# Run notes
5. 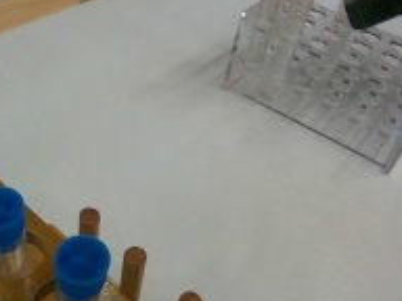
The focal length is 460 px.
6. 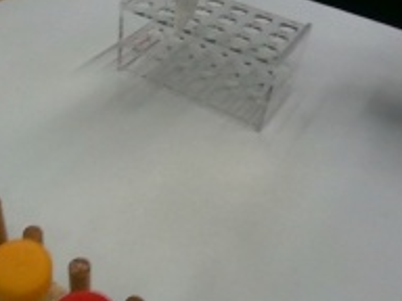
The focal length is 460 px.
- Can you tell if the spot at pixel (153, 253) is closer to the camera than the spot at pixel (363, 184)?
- Yes
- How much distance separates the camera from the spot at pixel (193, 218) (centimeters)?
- Roughly 32.5 cm
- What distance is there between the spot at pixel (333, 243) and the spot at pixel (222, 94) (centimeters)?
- Roughly 15.6 cm
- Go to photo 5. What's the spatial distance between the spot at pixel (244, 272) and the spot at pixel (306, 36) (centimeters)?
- Roughly 19.5 cm
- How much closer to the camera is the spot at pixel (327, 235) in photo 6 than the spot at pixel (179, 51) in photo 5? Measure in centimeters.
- 11.4 cm
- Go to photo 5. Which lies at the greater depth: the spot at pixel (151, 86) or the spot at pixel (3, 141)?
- The spot at pixel (151, 86)
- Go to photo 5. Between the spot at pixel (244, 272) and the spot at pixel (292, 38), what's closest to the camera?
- The spot at pixel (244, 272)
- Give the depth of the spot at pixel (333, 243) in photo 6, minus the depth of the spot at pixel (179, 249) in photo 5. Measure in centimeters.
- 4.5 cm
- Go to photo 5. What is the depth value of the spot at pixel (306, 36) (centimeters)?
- Roughly 36.8 cm
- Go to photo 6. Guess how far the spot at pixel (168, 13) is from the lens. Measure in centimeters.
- Roughly 40.1 cm
